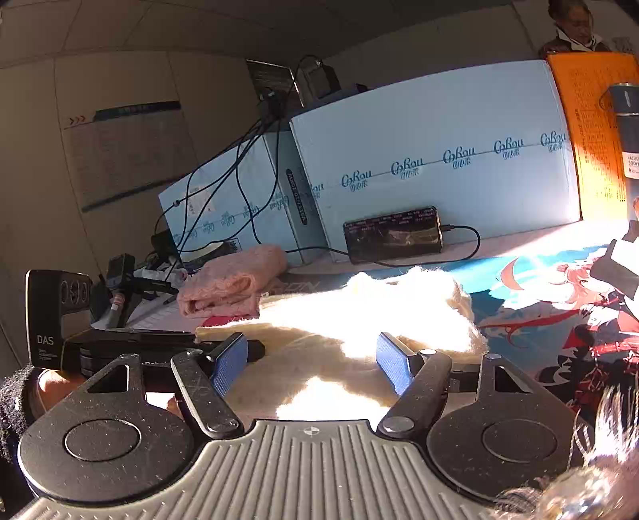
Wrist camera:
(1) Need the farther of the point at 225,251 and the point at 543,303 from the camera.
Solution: The point at 225,251.
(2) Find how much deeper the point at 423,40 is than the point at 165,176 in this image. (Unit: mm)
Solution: 622 mm.
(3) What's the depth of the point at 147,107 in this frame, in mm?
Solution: 2023 mm.
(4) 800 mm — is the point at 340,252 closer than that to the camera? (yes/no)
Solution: Yes.
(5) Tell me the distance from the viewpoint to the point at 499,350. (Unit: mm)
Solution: 192 mm.
